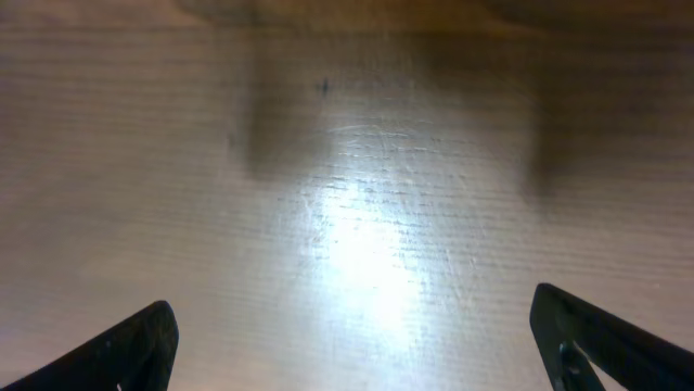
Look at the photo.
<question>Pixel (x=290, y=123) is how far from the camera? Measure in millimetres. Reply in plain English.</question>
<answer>Somewhere near 115 mm.</answer>
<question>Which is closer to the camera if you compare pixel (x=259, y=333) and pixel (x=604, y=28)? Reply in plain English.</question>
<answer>I'd say pixel (x=604, y=28).</answer>
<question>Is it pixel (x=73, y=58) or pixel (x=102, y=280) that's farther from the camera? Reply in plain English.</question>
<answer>The farther one is pixel (x=102, y=280).</answer>
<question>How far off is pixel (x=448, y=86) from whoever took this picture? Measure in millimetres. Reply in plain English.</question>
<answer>Roughly 102 mm.</answer>
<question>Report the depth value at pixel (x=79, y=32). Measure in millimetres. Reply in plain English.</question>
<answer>It's about 115 mm away.</answer>
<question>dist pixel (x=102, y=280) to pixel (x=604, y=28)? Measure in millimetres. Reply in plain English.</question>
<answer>Around 210 mm, point to point.</answer>
